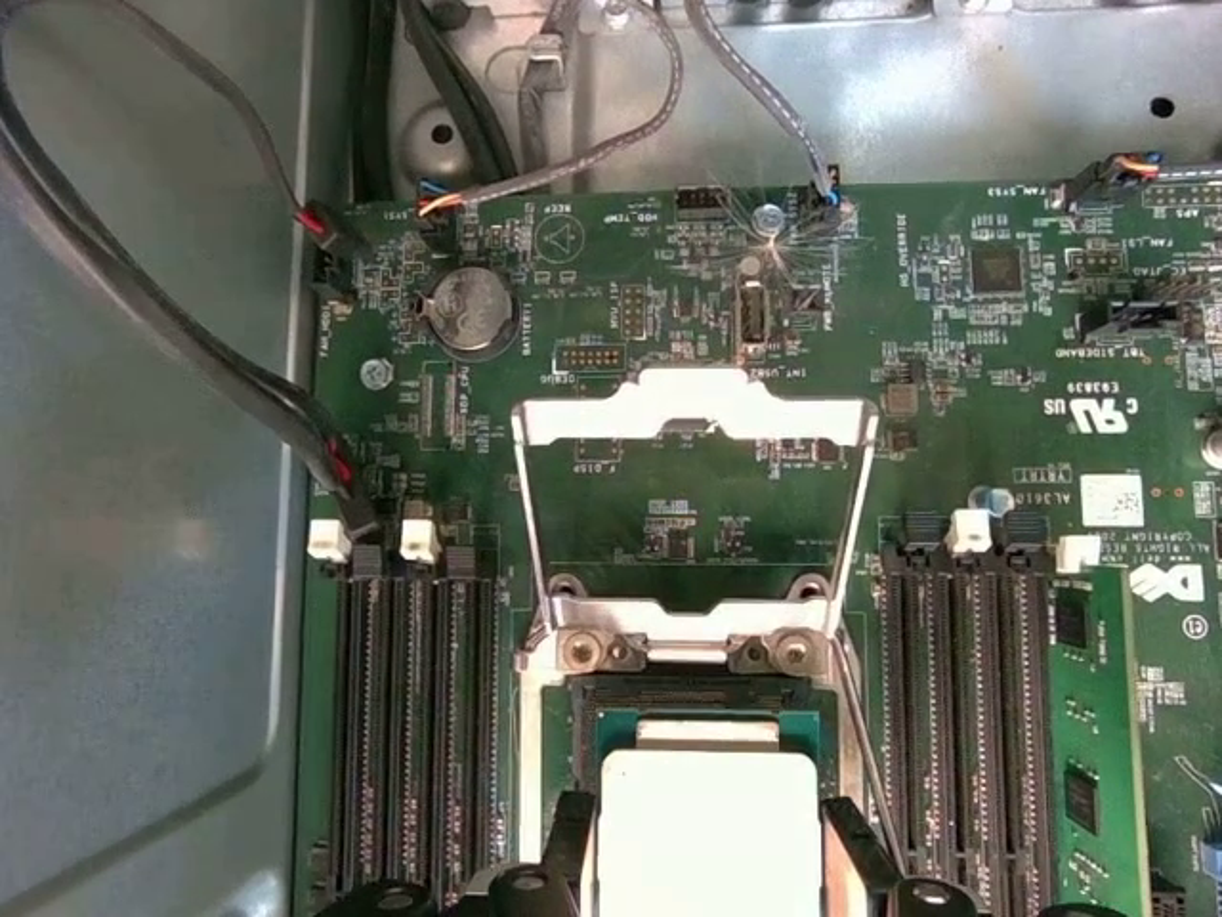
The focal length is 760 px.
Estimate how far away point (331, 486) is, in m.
0.15
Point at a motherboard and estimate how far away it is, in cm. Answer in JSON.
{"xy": [1028, 348], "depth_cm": 17.4}
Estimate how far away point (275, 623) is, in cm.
17.0
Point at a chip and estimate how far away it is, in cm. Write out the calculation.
Pixel: (995, 262)
Opposite edges: (970, 269), (1020, 269)
Apparent size = 1020 - 970 = 50 px
True size ≈ 1.2 cm
Depth = focal length × true size / apparent size = 760 × 1.2 / 50 = 18.2 cm
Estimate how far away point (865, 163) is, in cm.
19.7
